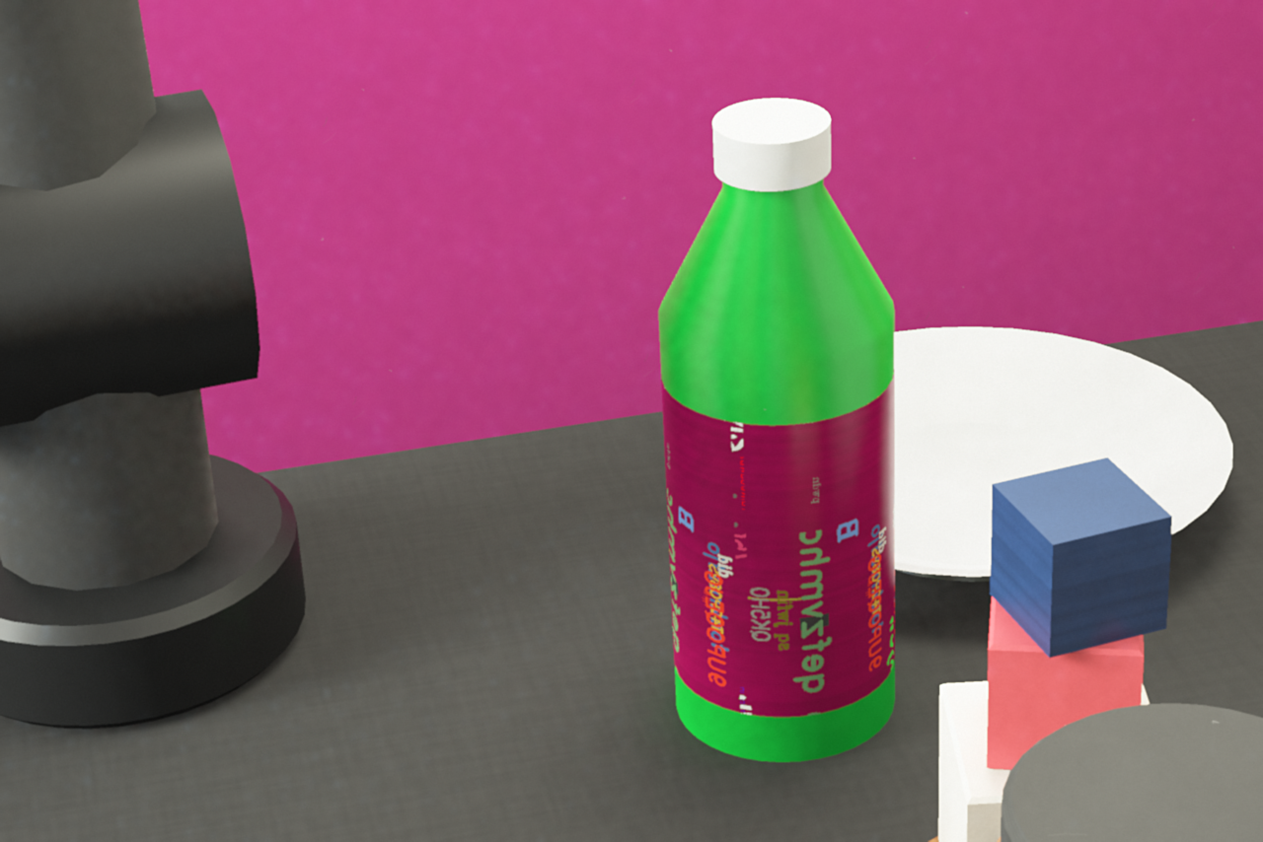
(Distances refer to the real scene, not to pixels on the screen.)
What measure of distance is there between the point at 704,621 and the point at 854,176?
0.443 metres

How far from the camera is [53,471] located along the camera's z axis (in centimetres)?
78.2

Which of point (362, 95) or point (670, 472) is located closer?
point (670, 472)

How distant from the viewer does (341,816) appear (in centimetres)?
75.8

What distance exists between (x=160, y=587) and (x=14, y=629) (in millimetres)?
43

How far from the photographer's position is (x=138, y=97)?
2.503 feet

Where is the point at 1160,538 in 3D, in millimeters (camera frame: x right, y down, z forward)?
(111, 25, 586)

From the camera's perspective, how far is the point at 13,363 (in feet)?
2.465

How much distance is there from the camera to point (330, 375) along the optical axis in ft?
3.786

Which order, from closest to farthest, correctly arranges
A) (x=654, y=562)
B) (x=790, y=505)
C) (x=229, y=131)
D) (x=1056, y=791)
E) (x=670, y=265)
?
(x=1056, y=791) < (x=790, y=505) < (x=654, y=562) < (x=229, y=131) < (x=670, y=265)

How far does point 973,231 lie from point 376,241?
0.257 metres

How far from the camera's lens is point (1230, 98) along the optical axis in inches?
46.92

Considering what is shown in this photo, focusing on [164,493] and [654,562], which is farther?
[654,562]

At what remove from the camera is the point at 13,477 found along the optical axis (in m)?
0.788

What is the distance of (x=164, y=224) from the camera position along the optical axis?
2.472 ft

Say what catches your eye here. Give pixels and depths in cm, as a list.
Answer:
- bottle [780,455]: 72.4 cm

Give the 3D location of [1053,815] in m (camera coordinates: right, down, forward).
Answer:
(0.076, 0.071, 0.503)

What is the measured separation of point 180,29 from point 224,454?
0.186 metres
